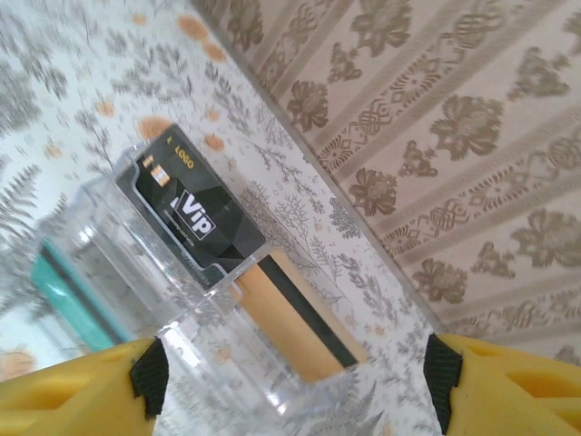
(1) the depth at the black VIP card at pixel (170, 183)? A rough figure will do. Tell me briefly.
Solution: That's 221 mm.
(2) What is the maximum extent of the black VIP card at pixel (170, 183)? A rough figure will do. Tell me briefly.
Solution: That's around 92 mm.
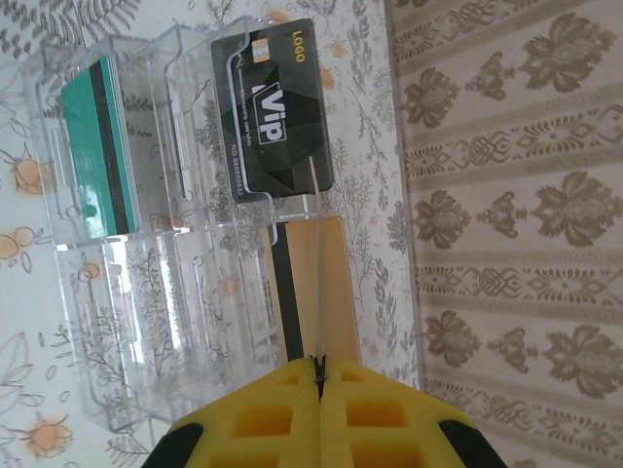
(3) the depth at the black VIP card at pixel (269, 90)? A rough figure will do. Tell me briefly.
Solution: That's 197 mm.
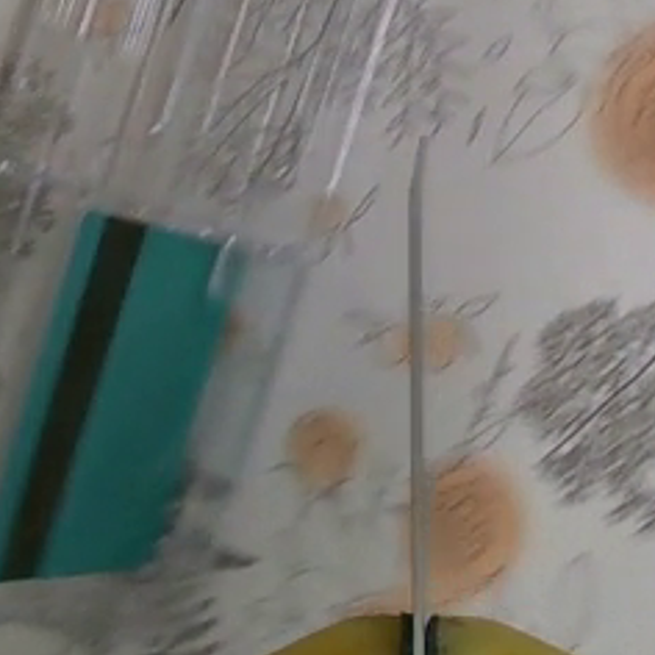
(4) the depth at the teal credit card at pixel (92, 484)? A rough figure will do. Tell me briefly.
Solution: That's 252 mm.
